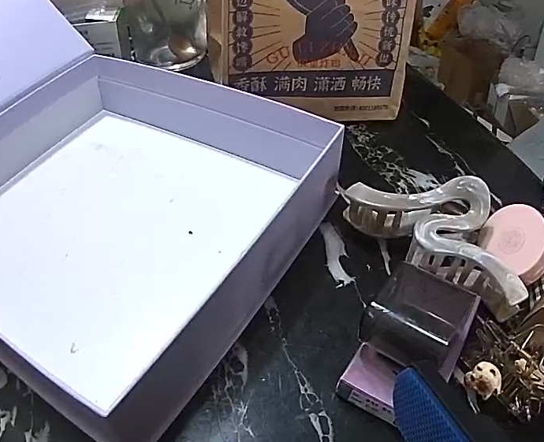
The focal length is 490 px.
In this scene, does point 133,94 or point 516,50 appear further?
point 516,50

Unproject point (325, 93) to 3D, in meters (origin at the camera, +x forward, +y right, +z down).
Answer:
(0.378, 0.044, -0.101)

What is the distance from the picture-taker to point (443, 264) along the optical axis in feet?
0.897

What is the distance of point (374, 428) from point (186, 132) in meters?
0.255

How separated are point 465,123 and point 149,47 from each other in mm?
318

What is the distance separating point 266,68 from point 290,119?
0.065 metres

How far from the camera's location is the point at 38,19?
33.9 centimetres

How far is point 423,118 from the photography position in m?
0.419

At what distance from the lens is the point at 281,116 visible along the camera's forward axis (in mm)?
319

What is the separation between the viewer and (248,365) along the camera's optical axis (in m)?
0.245

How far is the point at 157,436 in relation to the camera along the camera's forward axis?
210mm

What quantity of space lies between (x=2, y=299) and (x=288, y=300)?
0.564 feet

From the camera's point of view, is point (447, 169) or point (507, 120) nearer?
point (447, 169)

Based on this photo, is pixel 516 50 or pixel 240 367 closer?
pixel 240 367

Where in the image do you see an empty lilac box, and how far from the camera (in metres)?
[106,240], 0.296 metres

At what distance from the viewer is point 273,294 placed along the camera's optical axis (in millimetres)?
279

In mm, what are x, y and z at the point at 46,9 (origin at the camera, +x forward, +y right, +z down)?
(347, -183, -181)

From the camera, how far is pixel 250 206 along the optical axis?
323 millimetres
